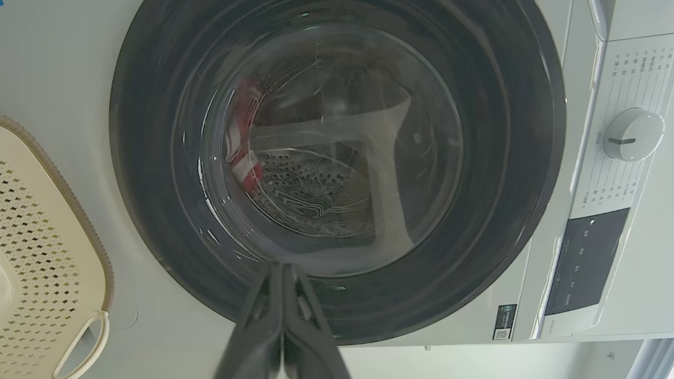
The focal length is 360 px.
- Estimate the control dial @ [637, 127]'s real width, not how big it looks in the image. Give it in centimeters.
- 4.9 centimeters.
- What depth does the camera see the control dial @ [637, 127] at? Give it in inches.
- 12.7 inches.
